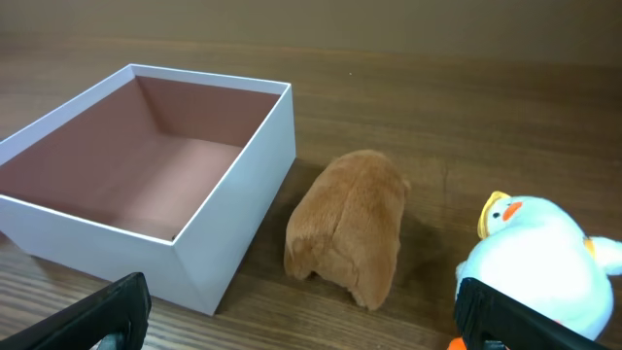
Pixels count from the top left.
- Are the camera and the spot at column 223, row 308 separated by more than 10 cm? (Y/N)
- Y.
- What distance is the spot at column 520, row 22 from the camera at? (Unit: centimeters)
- Somewhere near 49.4 cm.
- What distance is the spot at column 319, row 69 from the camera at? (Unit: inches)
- Approximately 20.8 in.
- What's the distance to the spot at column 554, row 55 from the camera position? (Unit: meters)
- Roughly 0.516 m from the viewpoint.
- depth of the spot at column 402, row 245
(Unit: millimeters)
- That's 272 mm.
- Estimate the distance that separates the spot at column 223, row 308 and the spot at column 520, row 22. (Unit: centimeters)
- Around 58.5 cm, point to point.
